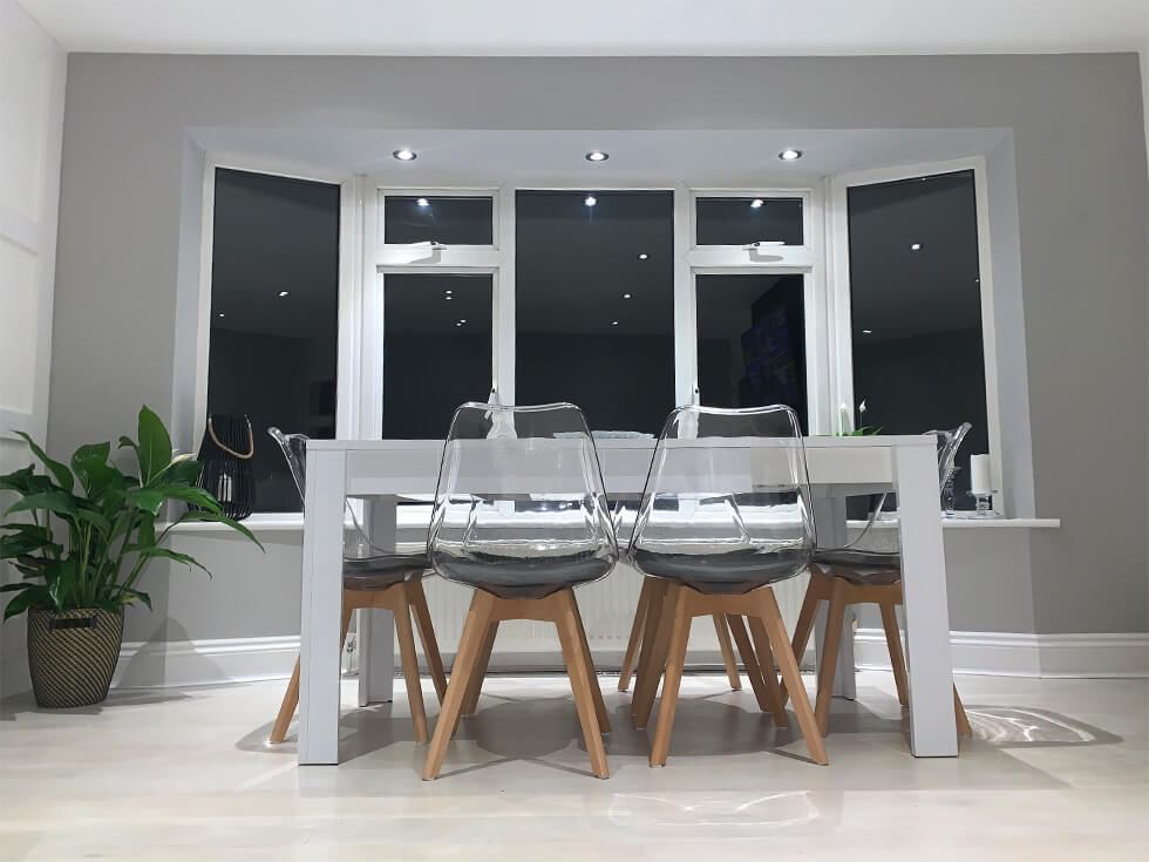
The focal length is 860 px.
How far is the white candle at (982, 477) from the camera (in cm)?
344.1
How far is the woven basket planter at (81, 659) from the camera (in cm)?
271.3
